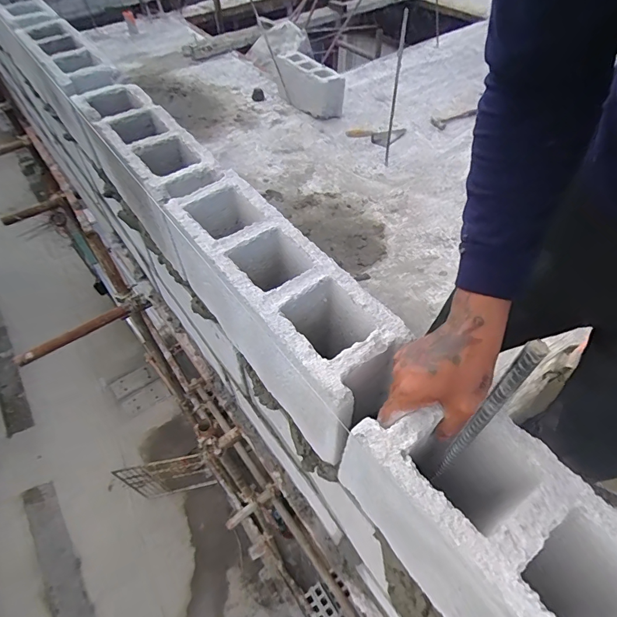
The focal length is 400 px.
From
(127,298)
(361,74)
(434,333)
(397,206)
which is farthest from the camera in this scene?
(361,74)

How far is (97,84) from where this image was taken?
28.62 inches

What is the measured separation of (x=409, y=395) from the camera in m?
0.338

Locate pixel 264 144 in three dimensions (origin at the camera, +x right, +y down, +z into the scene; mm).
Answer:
(-183, -684, 1673)

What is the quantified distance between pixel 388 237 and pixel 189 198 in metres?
0.922

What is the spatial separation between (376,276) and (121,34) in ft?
6.865

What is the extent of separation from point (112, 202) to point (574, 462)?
0.912 m

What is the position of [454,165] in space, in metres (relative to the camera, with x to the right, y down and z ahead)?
(0.574, -0.560, 1.579)

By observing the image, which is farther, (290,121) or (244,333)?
(290,121)

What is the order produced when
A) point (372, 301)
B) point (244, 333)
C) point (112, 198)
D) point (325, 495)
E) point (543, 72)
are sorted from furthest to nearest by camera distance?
point (112, 198)
point (325, 495)
point (244, 333)
point (372, 301)
point (543, 72)

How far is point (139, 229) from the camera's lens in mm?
795

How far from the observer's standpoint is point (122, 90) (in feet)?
2.371

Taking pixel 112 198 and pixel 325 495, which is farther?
pixel 112 198

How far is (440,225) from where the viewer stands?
1.380 meters

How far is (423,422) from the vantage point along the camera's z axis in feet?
1.133

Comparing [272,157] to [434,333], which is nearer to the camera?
[434,333]

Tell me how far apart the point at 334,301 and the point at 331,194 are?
3.662 feet

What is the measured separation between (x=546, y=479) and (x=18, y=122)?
9.376ft

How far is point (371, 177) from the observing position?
1.552 meters

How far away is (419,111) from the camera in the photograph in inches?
71.99

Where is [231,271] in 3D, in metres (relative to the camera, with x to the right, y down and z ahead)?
(-0.090, -0.043, 0.467)

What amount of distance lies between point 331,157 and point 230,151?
41.1 centimetres

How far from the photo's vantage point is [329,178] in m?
1.546
